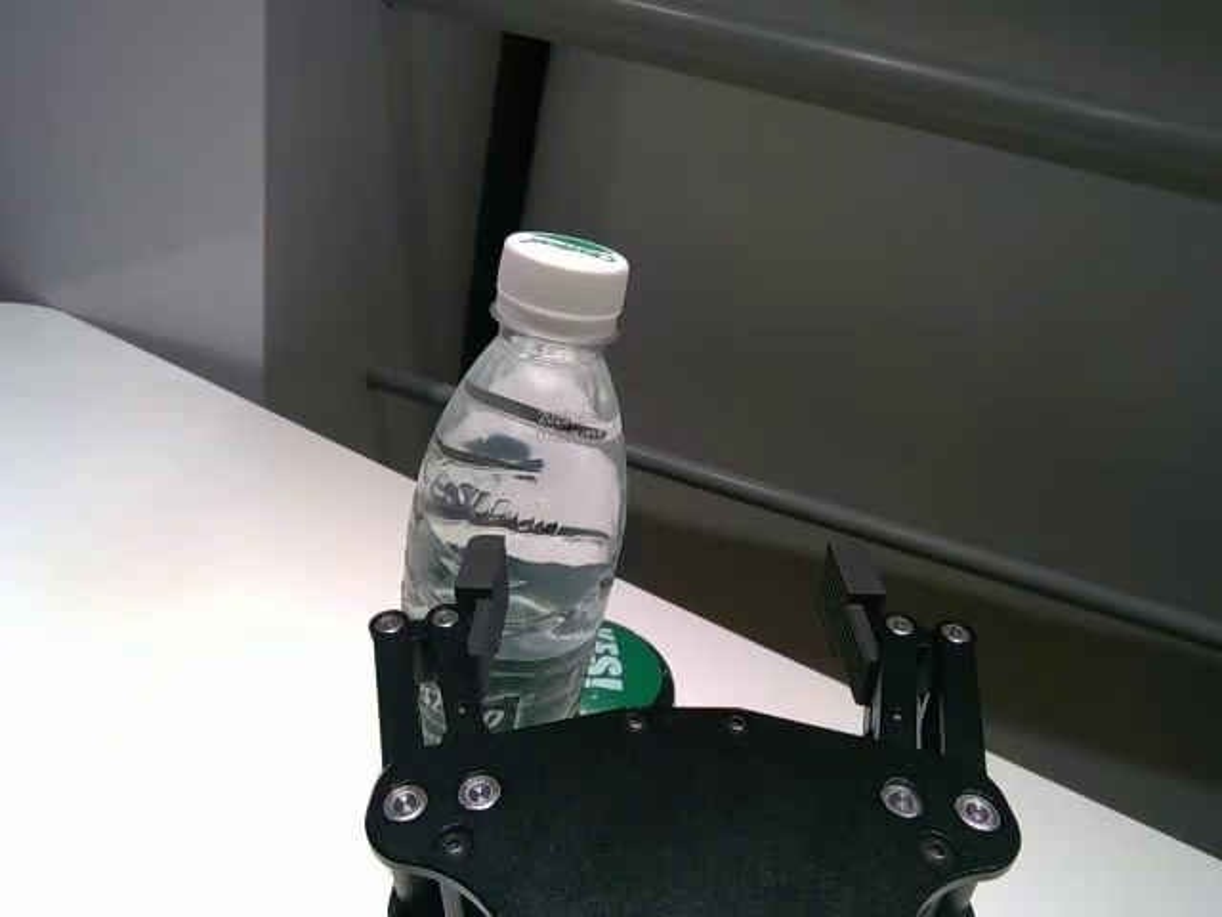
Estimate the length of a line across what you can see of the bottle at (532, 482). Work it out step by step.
True size ≈ 5.4 cm
Edge pixels: (425, 458), (624, 504)
Size in the image = sqrt((624 - 425)^2 + (504 - 458)^2) = 204 px
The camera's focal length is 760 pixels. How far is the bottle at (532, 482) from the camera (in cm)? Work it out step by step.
Depth = focal length * true size / size in the image = 760 * 5.4 / 204 = 20.1 cm
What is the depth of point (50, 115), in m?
0.522
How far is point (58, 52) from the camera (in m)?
0.497
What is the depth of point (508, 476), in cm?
18.4
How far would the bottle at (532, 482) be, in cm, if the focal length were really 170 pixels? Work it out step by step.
Depth = focal length * true size / size in the image = 170 * 5.4 / 204 = 4.5 cm
